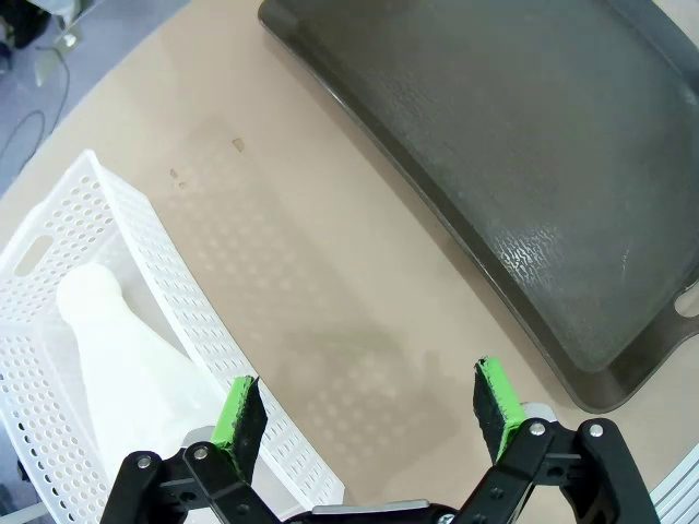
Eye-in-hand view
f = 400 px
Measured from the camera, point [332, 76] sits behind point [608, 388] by 5.6 cm.
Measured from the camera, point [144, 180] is 28.9 cm away.
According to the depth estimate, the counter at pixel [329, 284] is 25.4 cm from the camera.
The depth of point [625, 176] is 22.8 cm.
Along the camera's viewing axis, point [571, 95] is 24.0 cm out.
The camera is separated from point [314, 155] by 26.8 cm.
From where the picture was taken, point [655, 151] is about 22.6 cm away.
